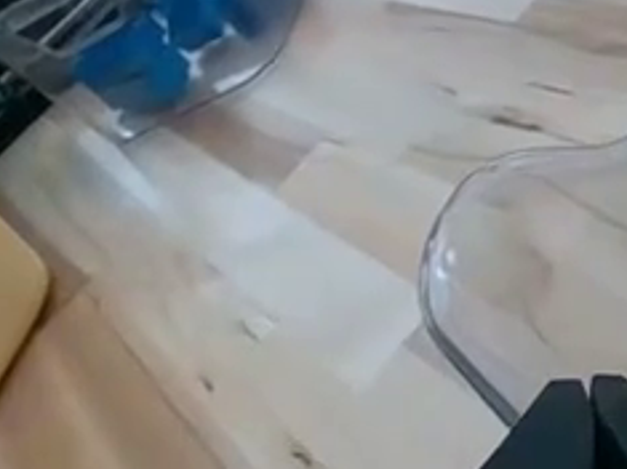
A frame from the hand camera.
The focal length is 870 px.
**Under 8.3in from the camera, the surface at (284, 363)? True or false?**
False

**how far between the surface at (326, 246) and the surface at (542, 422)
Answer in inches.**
11.2in

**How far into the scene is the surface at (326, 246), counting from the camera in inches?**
14.6in

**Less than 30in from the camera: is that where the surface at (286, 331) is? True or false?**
True

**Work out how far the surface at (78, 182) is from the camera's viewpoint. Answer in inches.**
22.9in

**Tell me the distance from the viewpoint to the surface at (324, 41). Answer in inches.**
19.6in

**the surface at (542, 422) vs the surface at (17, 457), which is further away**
The surface at (17, 457)

